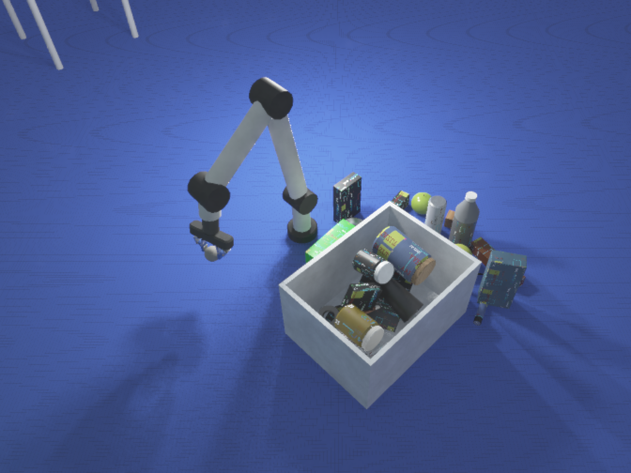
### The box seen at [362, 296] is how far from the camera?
130 centimetres.

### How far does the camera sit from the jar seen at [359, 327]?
124 centimetres.

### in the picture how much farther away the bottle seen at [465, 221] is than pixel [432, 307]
29 centimetres.

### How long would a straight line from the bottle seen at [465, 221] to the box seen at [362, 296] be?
43 centimetres.

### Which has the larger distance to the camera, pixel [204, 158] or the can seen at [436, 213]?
Pixel [204, 158].

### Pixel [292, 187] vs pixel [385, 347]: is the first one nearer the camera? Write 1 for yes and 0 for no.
0

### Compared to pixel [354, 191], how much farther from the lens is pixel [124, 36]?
90 centimetres.

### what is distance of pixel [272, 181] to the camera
186 centimetres.

